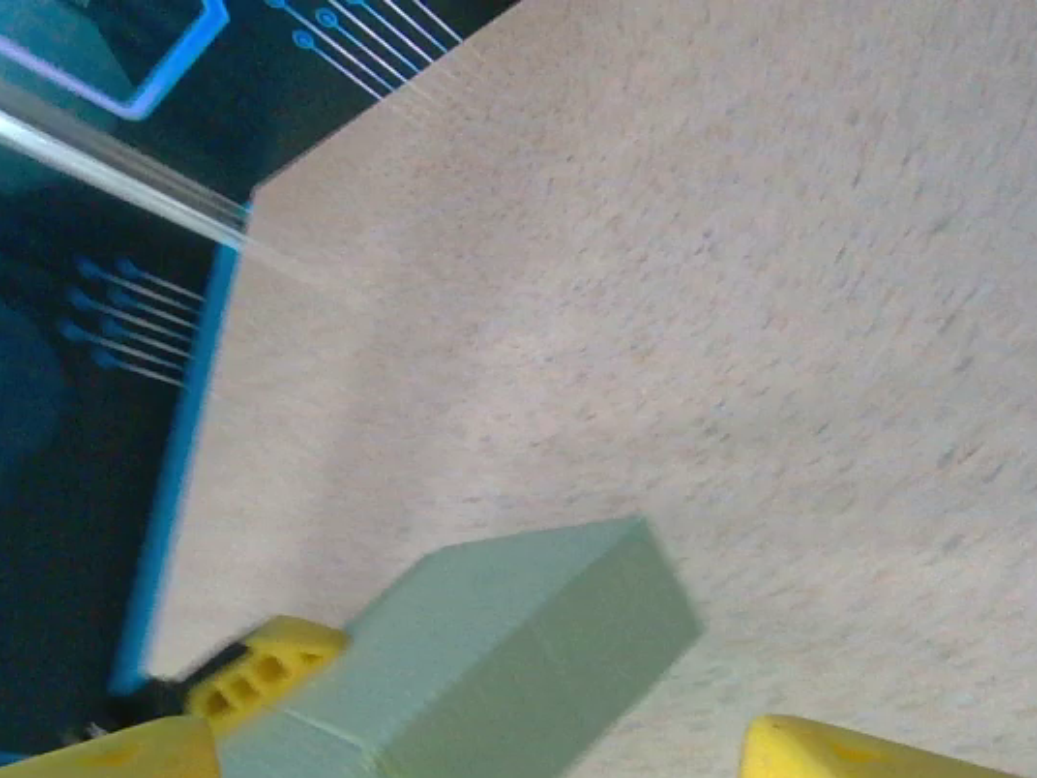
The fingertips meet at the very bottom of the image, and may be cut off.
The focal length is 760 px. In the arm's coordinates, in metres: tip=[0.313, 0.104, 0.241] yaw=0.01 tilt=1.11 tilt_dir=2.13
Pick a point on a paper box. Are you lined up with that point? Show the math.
Paper box: at (502, 707)
Spot straight below the gripper: (1003, 775)
Gap right in the picture ≈ -0.069 m
Gap up in the picture ≈ 0.016 m
Picture right, in the arm's axes = (cos(yaw), sin(yaw)) = (cos(0.01), sin(0.01)) = (1.000, 0.010)
Picture up, in the arm's axes = (-sin(yaw), cos(yaw)) = (-0.010, 1.000)
Move = gap right × picture right + gap up × picture up = -0.069 × (1.000, 0.010) + 0.016 × (-0.010, 1.000) = (-0.069, 0.015) m
New position = tip + move = (0.313, 0.104) + (-0.069, 0.015) = (0.244, 0.119) m
Distance to move = √((-0.069)² + 0.015²) = 0.071 m
Lined up (within 0.02 m)? 0.071 ≥ 0.02, so no
